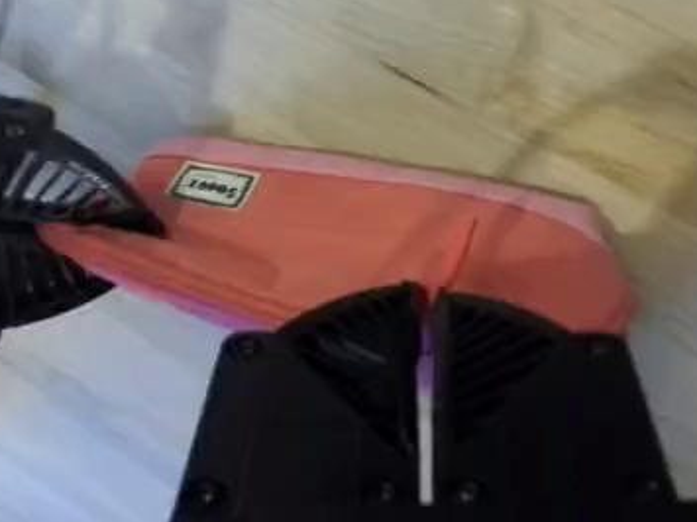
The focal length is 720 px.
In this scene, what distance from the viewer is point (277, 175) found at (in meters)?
0.302

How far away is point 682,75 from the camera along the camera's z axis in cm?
26.8

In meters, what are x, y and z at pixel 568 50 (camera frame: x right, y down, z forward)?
(0.089, -0.086, 0.282)

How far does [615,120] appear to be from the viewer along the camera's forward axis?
0.920ft

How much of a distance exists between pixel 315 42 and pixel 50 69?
147 millimetres

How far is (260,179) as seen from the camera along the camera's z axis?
30.1cm

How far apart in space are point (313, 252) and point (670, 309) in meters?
0.150

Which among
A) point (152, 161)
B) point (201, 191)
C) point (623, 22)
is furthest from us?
point (152, 161)

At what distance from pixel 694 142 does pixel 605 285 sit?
0.273 ft

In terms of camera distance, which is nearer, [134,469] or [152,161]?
[152,161]

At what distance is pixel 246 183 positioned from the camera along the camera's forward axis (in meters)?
0.301

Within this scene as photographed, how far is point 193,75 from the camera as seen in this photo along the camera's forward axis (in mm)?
348

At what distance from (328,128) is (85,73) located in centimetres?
13.4

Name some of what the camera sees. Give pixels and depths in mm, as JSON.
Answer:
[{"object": "pink bag", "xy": [370, 248], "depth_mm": 241}, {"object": "small label", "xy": [218, 189], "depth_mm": 302}]

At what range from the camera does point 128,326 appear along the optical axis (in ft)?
1.276

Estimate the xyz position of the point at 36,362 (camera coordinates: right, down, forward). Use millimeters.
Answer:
(-170, 55, 416)

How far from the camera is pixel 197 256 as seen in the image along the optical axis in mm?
264

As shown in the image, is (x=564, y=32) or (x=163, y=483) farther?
(x=163, y=483)
